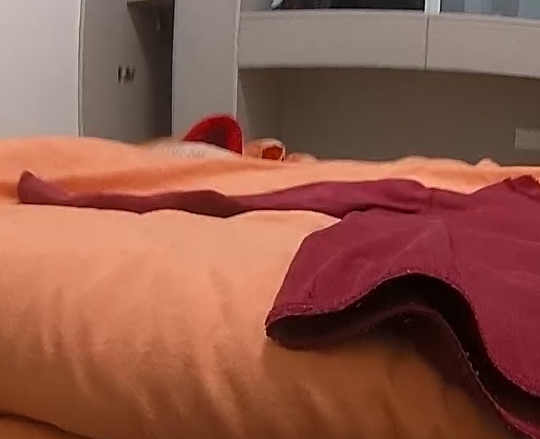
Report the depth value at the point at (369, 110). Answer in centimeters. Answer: 248.2 cm
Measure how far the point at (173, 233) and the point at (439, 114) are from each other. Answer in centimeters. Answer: 222.9 cm
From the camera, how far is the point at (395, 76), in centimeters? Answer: 241.9 cm
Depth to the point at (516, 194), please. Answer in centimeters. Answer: 60.4 cm
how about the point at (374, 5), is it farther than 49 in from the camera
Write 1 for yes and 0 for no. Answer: 1
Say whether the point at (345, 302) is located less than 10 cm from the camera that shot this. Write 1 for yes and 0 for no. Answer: 0
